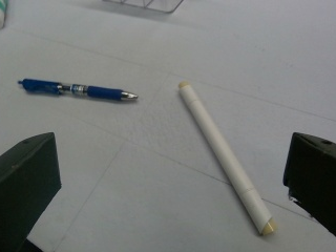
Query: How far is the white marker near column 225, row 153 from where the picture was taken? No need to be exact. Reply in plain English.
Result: 20 cm or so.
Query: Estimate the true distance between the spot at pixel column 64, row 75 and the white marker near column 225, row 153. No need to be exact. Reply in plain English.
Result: It comes to 21 cm.
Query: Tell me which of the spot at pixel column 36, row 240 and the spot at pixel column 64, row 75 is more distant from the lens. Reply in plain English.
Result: The more distant is the spot at pixel column 64, row 75.
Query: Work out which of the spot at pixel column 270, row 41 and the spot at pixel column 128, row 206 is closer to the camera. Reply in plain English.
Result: The spot at pixel column 128, row 206.
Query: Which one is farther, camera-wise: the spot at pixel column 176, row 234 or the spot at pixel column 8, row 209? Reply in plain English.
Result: The spot at pixel column 176, row 234 is further.
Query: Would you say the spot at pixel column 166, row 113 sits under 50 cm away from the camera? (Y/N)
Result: Y
